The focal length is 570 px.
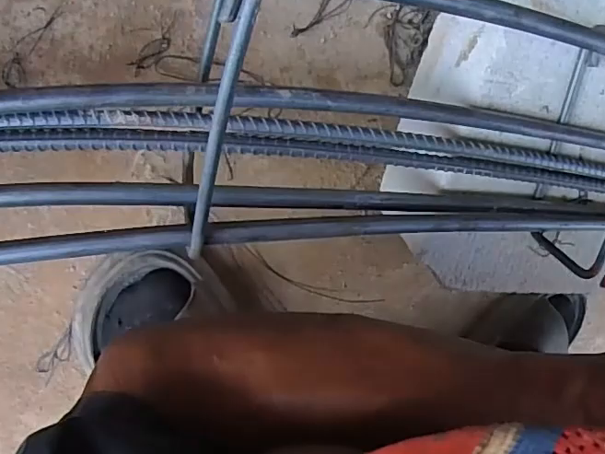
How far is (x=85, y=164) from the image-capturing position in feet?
1.102

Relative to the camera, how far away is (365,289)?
440 millimetres

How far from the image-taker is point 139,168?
34.5cm

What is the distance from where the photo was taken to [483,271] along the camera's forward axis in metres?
0.359

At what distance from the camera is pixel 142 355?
8.57 inches

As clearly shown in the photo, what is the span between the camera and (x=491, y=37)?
0.291 meters
